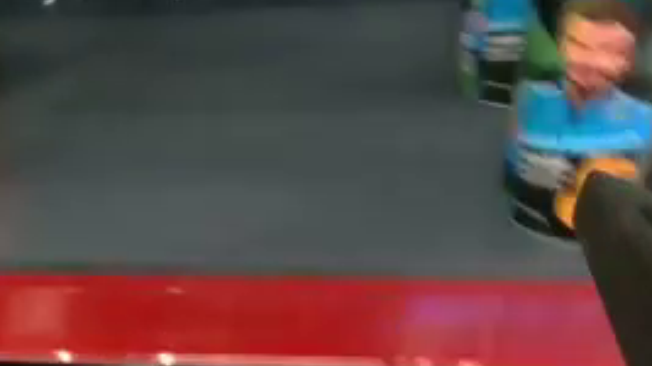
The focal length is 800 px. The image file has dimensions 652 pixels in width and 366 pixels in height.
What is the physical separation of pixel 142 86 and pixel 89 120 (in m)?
0.050

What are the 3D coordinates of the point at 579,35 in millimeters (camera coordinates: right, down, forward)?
(89, -52, 307)

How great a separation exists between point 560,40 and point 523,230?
93 millimetres

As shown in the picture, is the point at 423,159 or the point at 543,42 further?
the point at 423,159

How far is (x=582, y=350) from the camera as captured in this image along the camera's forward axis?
0.347 m

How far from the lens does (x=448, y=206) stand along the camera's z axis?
386 millimetres

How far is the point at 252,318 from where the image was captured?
345 millimetres

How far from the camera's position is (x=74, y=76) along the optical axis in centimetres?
51.7

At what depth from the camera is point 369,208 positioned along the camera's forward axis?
0.385 meters

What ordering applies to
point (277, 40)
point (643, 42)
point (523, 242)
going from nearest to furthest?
point (643, 42) → point (523, 242) → point (277, 40)

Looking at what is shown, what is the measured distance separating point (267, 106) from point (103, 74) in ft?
0.398

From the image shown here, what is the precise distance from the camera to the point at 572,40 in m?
0.310

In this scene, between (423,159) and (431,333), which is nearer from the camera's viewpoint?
(431,333)

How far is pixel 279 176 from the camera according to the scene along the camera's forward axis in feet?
1.340

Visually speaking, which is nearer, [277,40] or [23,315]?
[23,315]

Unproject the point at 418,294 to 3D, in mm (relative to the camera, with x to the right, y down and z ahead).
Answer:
(38, 47, 344)

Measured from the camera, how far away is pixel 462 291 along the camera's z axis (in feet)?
1.129

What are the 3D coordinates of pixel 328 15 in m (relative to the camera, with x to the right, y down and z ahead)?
(0.000, -0.118, 0.584)

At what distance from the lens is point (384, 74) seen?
505 mm

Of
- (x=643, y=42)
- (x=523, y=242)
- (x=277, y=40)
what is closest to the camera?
(x=643, y=42)

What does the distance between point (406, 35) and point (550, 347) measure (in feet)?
0.867

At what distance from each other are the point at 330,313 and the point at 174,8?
0.336 meters
